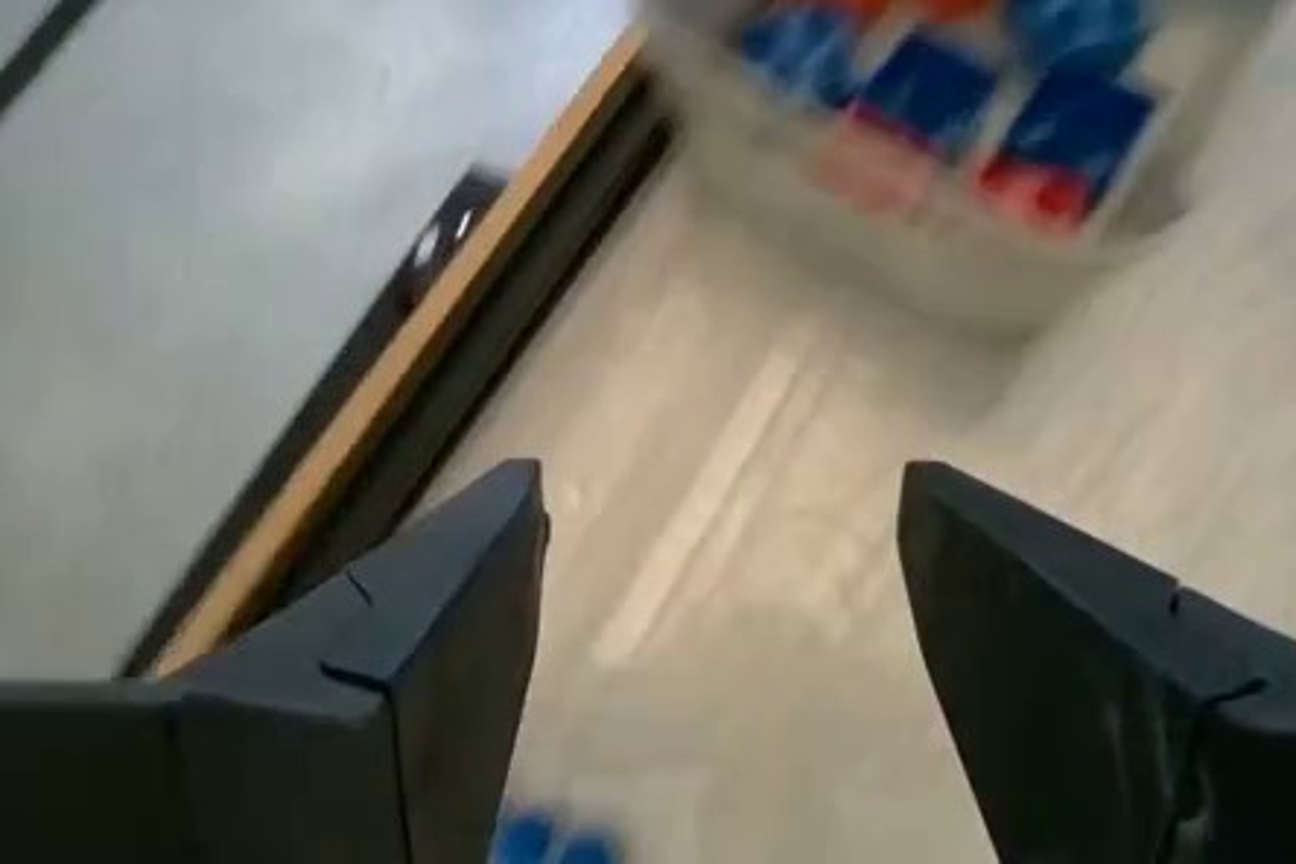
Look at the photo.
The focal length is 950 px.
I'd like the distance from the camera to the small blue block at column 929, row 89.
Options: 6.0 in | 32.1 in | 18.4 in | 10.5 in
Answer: 10.5 in
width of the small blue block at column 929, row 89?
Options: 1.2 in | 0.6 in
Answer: 1.2 in
